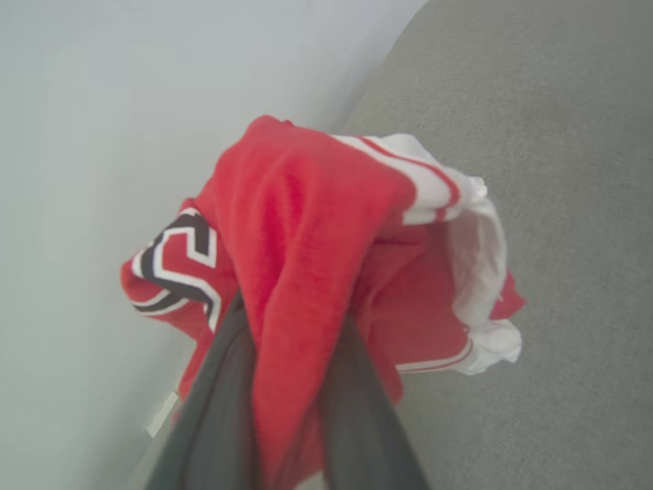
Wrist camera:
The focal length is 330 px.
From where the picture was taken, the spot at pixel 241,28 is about 17.5 inches away.
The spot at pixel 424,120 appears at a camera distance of 17.2 inches.
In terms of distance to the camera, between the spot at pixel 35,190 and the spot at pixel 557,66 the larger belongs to the spot at pixel 557,66.
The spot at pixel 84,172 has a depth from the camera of 14.1 inches.
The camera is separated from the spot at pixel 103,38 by 12.7 inches.
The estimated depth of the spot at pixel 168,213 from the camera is 18.3 inches.
